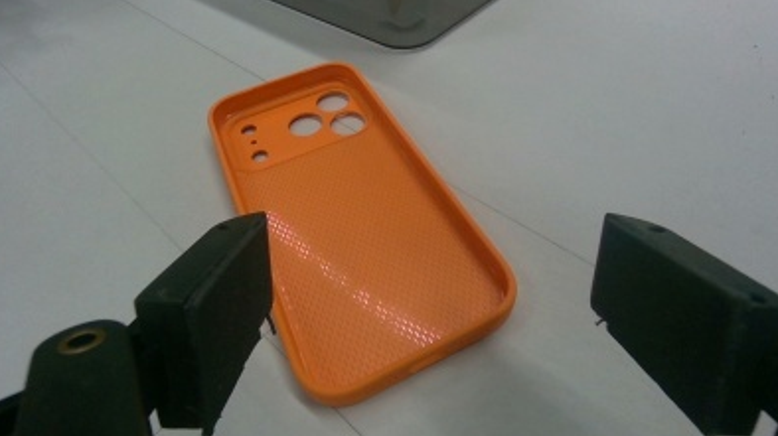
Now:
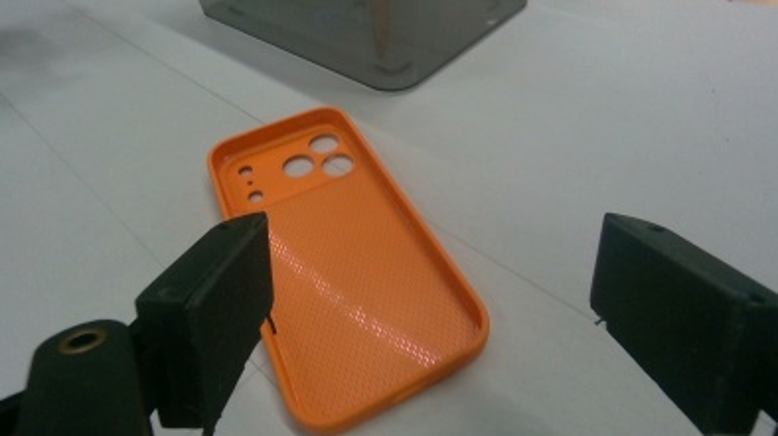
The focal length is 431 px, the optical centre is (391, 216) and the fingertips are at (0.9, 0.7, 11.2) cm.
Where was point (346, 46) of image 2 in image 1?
out of view
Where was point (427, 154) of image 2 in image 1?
[444, 113]
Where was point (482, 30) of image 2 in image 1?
out of view
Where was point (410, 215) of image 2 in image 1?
[427, 174]
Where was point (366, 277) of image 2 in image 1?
[379, 241]
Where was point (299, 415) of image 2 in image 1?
[308, 385]
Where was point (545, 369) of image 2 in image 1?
[578, 338]
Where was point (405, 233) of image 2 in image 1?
[422, 195]
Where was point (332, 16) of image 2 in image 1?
out of view
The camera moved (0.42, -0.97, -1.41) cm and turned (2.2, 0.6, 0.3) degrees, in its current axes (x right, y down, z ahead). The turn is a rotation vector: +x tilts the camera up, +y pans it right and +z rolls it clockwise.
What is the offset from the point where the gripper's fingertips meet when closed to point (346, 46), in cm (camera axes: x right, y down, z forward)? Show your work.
Match in image 1: out of view, so can't triangulate
Depth by eye ≈ 25.8 cm
Right of the camera = (x - centre x) · depth / focal length = (346 - 391) · 25.8 / 431 = -2.7 cm
Down from the camera = (y - centre y) · depth / focal length = (46 - 216) · 25.8 / 431 = -10.2 cm
Offset = (right, down, depth) - fingertips = (-2.7, -10.2, 25.8) - (0.9, 0.7, 11.2) = (-3.6, -10.9, 14.6) cm
Would closing now pinch that exact spot? no
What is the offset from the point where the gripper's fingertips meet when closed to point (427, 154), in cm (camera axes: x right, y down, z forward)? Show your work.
Match in image 1: (444, 113)
Lens distortion: small
Without the rotation = (444, 113) rotated by (-2.2, -0.6, -0.3) degrees = (439, 130)
Disparity in y = 130 - 154 = -24 px
Pixels from centre = 130 - 216 = -86 px
Depth = (focal length · move down - pixels from centre · move ahead) / disparity = (431 · (-0.97) - (-86) · (-1.41)) / (-24) = (-418.07 - 121.26) / (-24) = -539.33 / (-24) = 22.5 cm
Right of the camera = (x - centre x) · depth / focal length = (427 - 391) · 22.5 / 431 = 1.9 cm
Down from the camera = (y - centre y) · depth / focal length = (154 - 216) · 22.5 / 431 = -3.2 cm
Offset = (right, down, depth) - fingertips = (1.9, -3.2, 22.5) - (0.9, 0.7, 11.2) = (1.0, -3.9, 11.3) cm
Would closing now pinch that exact spot? no
